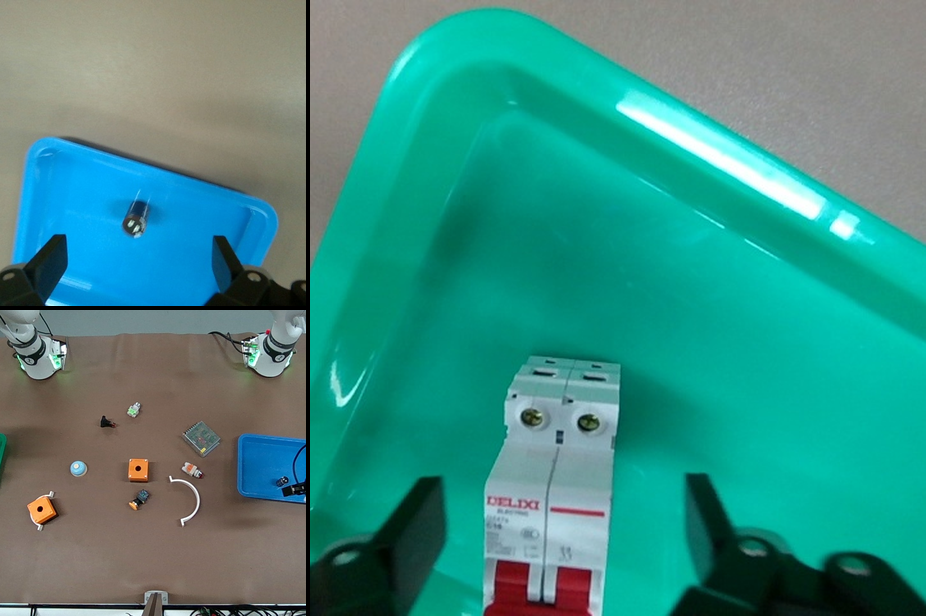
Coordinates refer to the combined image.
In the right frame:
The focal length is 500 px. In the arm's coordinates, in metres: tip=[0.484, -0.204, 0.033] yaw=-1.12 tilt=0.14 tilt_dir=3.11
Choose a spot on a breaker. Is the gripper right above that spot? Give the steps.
Breaker: at (555, 502)
Where the gripper would land: (563, 490)
Error right in the image ≈ 0.001 m
Error up in the image ≈ 0.012 m, after correcting for the viewing angle (in raw pixels, the point is below the landing spot)
Image right, in the arm's axes = (cos(yaw), sin(yaw)) = (cos(-1.12), sin(-1.12)) = (0.436, -0.900)
Image up, in the arm's axes = (-sin(yaw), cos(yaw)) = (0.900, 0.436)
Move = error right · image right + error up · image up = 0.001 · (0.436, -0.900) + 0.012 · (0.900, 0.436) = (0.011, 0.004) m
New position = tip + move = (0.484, -0.204) + (0.011, 0.004) = (0.495, -0.200) m
Distance to move = √(0.011² + 0.004²) = 0.012 m
Lined up (within 0.02 m)? 0.012 < 0.02, so yes
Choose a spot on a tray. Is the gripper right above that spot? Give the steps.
Tray: at (760, 334)
Where the gripper would land: (563, 490)
Error right in the image ≈ 0.072 m
Error up in the image ≈ 0.043 m
Image right, in the arm's axes = (cos(yaw), sin(yaw)) = (cos(-1.12), sin(-1.12)) = (0.436, -0.900)
Image up, in the arm's axes = (-sin(yaw), cos(yaw)) = (0.900, 0.436)
Move = error right · image right + error up · image up = 0.072 · (0.436, -0.900) + 0.043 · (0.900, 0.436) = (0.070, -0.046) m
New position = tip + move = (0.484, -0.204) + (0.070, -0.046) = (0.554, -0.250) m
Distance to move = √(0.070² + (-0.046)²) = 0.084 m
Lined up (within 0.02 m)? 0.084 ≥ 0.02, so no
